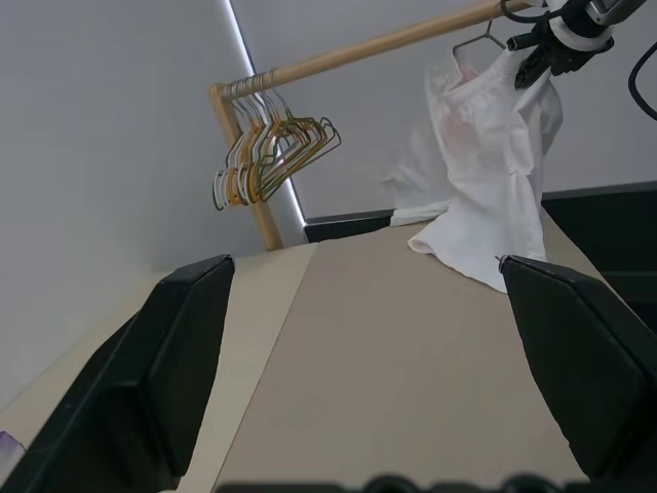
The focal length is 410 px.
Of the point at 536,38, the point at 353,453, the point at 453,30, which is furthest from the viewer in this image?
the point at 453,30

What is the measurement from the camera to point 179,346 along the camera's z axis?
2.66 inches

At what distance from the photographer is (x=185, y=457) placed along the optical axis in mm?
74

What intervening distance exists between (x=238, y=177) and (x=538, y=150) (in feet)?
1.46

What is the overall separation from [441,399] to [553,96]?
387 mm

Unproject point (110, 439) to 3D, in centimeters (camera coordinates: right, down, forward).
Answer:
(-3.3, 2.9, 6.1)

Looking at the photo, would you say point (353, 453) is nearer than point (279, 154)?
Yes

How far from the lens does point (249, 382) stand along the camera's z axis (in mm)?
451

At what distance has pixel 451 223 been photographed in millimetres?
632

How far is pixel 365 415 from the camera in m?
0.36

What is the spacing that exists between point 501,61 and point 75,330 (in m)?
0.75

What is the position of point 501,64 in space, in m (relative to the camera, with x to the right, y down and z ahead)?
(0.213, -0.226, 0.486)

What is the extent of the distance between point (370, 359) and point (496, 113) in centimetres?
34.9

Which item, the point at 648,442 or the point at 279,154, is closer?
the point at 648,442

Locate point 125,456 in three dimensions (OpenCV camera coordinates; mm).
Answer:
(-32, 33, 64)

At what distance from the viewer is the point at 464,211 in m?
0.63

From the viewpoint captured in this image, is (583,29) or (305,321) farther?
(305,321)

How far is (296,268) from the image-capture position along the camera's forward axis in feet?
2.27

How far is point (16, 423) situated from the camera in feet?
1.68

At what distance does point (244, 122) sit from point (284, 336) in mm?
454

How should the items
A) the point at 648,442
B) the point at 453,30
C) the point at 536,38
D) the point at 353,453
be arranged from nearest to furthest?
the point at 648,442 < the point at 353,453 < the point at 536,38 < the point at 453,30

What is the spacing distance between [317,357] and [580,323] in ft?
1.32

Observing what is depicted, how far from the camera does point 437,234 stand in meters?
0.63
